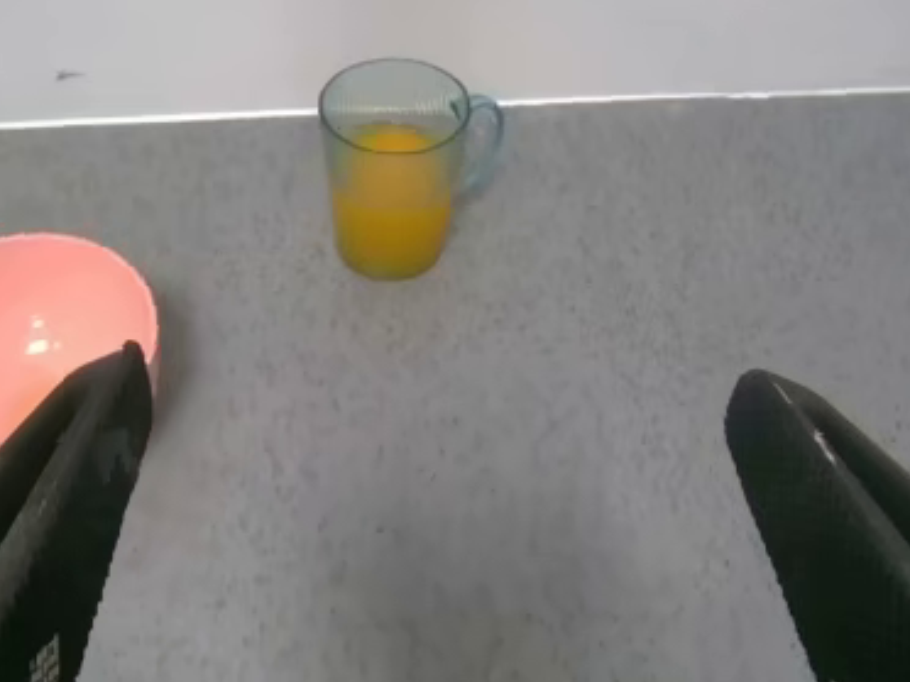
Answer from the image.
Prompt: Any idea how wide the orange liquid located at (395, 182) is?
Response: around 2.7 in

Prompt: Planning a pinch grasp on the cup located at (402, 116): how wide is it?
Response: around 3.6 in

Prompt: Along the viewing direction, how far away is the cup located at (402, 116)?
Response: around 18.5 in

